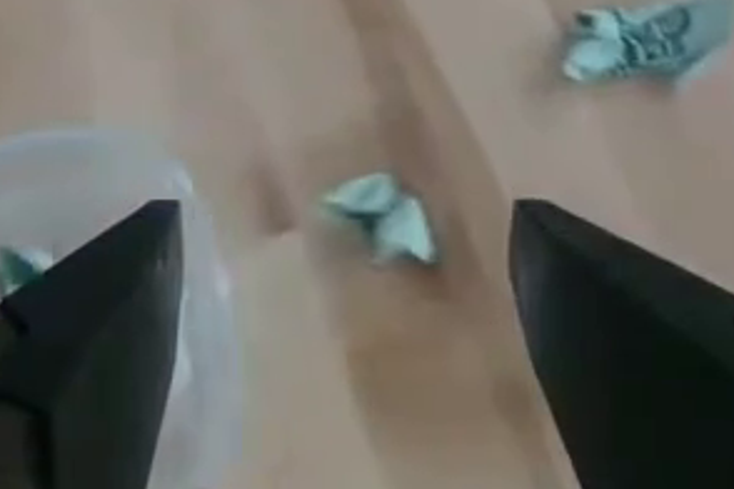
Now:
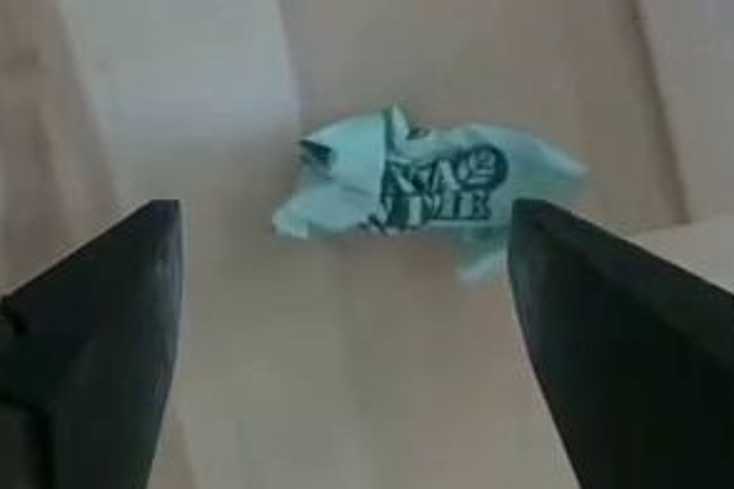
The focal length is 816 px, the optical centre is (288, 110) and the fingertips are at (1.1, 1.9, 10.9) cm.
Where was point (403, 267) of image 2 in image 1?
[638, 96]
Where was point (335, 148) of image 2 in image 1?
[595, 16]
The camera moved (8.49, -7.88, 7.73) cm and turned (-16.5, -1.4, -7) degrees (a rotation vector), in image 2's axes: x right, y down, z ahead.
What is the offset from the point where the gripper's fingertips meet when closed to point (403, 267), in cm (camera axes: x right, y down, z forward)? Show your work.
Same point in image 1: (638, 96)
Lens distortion: small
Corrected for the turn = (638, 96) rotated by (16.5, 1.4, 7) degrees = (691, -100)
Shift in y = -100 − 267 = -367 px
Pixels from centre = -100 − 110 = -210 px
Depth = (focal length × move down − pixels from centre × move ahead) / shift = (816 × (-7.88) − (-210) × 7.73) / (-367) = (-6430.08 − (-1623.3)) / (-367) = -4806.78 / (-367) = 13.1 cm
Right of the camera = (x − centre x) × depth / focal length = (403 − 288) × 13.1 / 816 = 1.8 cm
Down from the camera = (y − centre y) × depth / focal length = (267 − 110) × 13.1 / 816 = 2.5 cm
Offset = (right, down, depth) − fingertips = (1.8, 2.5, 13.1) − (1.1, 1.9, 10.9) = (0.7, 0.6, 2.2) cm
Is that point where the fingertips would close? no
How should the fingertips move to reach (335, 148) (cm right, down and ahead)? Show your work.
Same point in image 1: (595, 16)
Lens distortion: small
Corrected for the turn = (595, 16) rotated by (16.5, 1.4, 7) degrees = (666, -195)
Shift in y = -195 − 148 = -343 px
Pixels from centre = -195 − 110 = -305 px
Depth = (focal length × move down − pixels from centre × move ahead) / shift = (816 × (-7.88) − (-305) × 7.73) / (-343) = (-6430.08 − (-2357.65)) / (-343) = -4072.43 / (-343) = 11.9 cm
Right of the camera = (x − centre x) × depth / focal length = (335 − 288) × 11.9 / 816 = 0.7 cm
Down from the camera = (y − centre y) × depth / focal length = (148 − 110) × 11.9 / 816 = 0.6 cm
Offset = (right, down, depth) − fingertips = (0.7, 0.6, 11.9) − (1.1, 1.9, 10.9) = (-0.4, -1.3, 1.0) cm
Is that point where the fingertips would close? maybe
